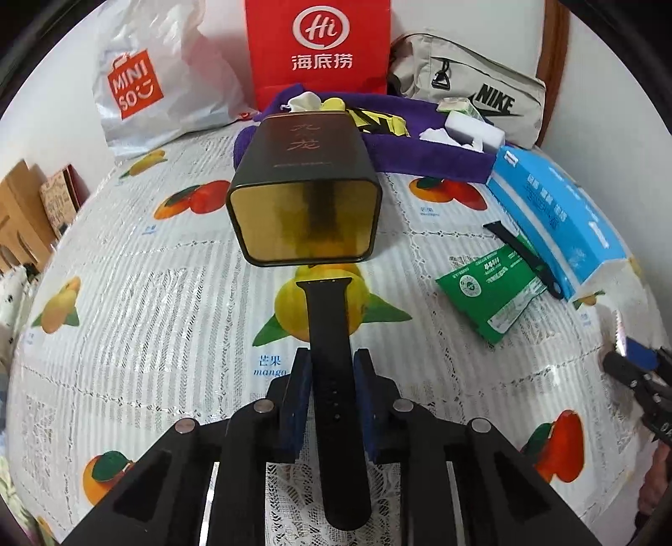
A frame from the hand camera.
- How far from the camera would you say the surface at (x=174, y=181) is (centimeters)?
- 23.1 centimetres
- How far from the camera would you say the black watch strap at (x=327, y=319) is (centimeters)?
- 13.8 centimetres
- How far from the camera would you say the grey pouch at (x=474, y=97) is (centimeters)?
- 29.8 centimetres
- How far from the camera would you say the dark tin at (x=302, y=198) is (centimeters)?
- 12.1 centimetres
- How far from the camera would you say the fruit-print tablecloth at (x=125, y=294) is (centimeters)?
- 14.7 centimetres
- How far from the camera would you say the purple towel at (x=420, y=147) is (centimeters)?
- 20.8 centimetres
